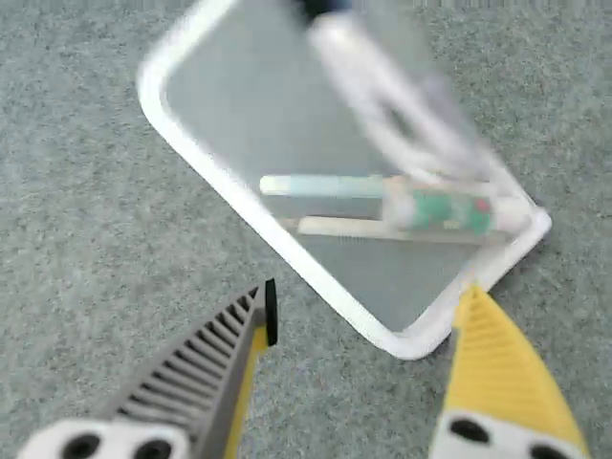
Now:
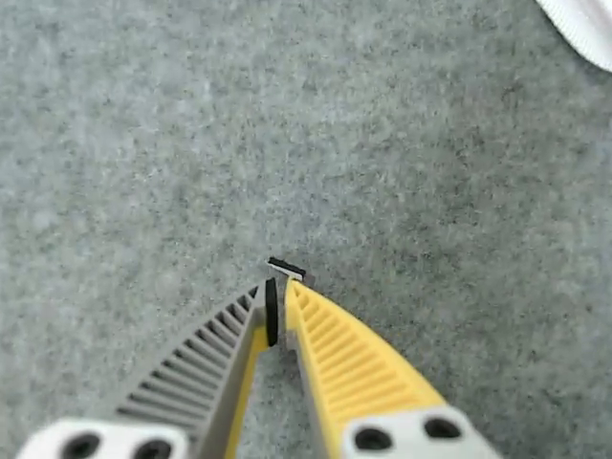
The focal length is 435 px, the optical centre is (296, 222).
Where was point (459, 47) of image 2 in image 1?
[308, 349]
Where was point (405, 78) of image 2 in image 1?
[285, 378]
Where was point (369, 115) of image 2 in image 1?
[270, 406]
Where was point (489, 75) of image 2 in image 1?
[329, 360]
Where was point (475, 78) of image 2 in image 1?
[322, 365]
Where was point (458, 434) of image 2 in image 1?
on the gripper
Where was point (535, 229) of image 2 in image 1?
[380, 445]
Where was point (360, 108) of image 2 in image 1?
[264, 404]
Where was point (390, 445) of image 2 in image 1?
on the gripper
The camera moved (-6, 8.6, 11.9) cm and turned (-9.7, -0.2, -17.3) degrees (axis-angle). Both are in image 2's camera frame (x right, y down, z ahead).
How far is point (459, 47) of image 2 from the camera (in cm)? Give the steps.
In image 1: (308, 349)
Lens distortion: small
Corrected for the turn = (308, 349) rotated by (9.7, 0.2, 17.3) degrees = (283, 271)
Parallax in y = 271 - 47 = 224 px
Pixels from centre = 271 - 222 = 49 px
Depth = (focal length * move down - pixels from centre * move ahead) / parallax = (435 * 8.6 - 49 * 11.9) / 224 = (3741 - 583.1) / 224 = 3157.9 / 224 = 14.1 cm
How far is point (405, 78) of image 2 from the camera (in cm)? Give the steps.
In image 1: (285, 378)
Lens distortion: small
Corrected for the turn = (285, 378) rotated by (9.7, 0.2, 17.3) degrees = (254, 290)
Parallax in y = 290 - 78 = 212 px
Pixels from centre = 290 - 222 = 68 px
Depth = (focal length * move down - pixels from centre * move ahead) / parallax = (435 * 8.6 - 68 * 11.9) / 212 = (3741 - 809.2) / 212 = 2931.8 / 212 = 13.8 cm
